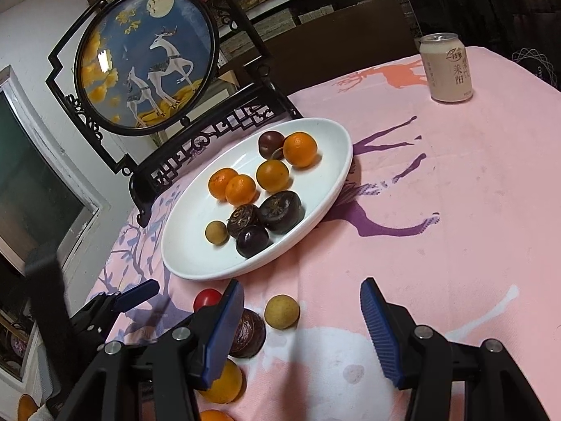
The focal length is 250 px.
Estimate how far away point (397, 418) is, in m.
0.102
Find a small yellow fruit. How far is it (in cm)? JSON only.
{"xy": [282, 311], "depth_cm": 16.7}
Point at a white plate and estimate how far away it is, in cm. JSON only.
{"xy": [332, 198], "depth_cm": 19.8}
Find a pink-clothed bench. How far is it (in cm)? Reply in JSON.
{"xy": [492, 206], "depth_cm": 15.7}
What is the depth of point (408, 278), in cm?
16.0
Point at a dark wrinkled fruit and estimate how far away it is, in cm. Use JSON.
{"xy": [250, 333], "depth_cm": 16.7}
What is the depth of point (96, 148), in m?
0.387
